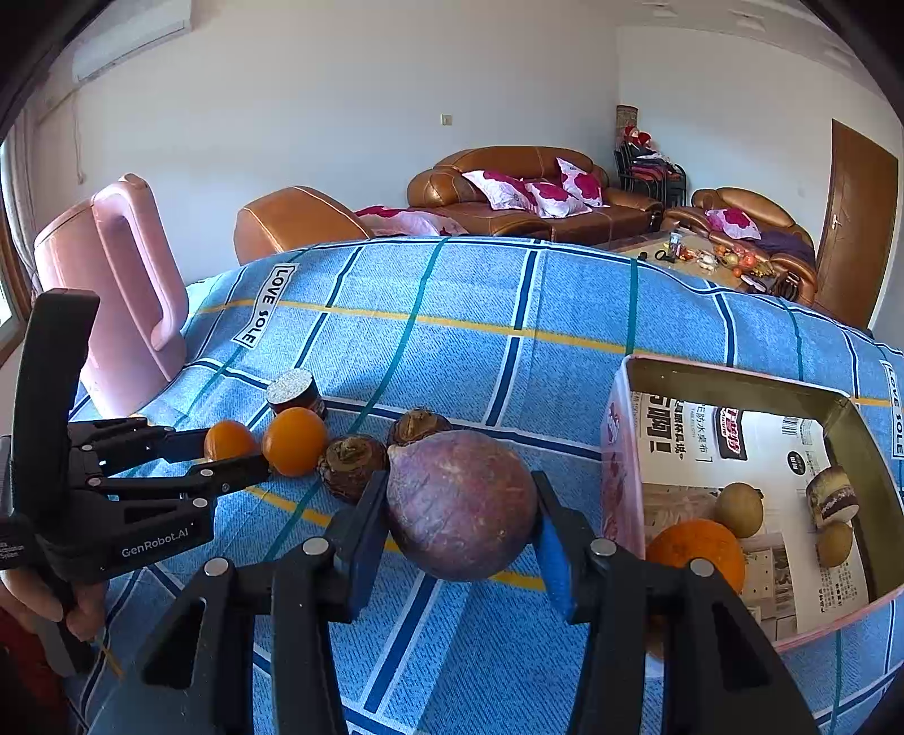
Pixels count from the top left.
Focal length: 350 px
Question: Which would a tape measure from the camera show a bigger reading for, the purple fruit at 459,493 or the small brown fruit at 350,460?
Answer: the small brown fruit

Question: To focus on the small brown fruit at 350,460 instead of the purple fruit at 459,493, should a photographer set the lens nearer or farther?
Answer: farther

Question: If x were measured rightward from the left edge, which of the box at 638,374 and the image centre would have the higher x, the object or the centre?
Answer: the object

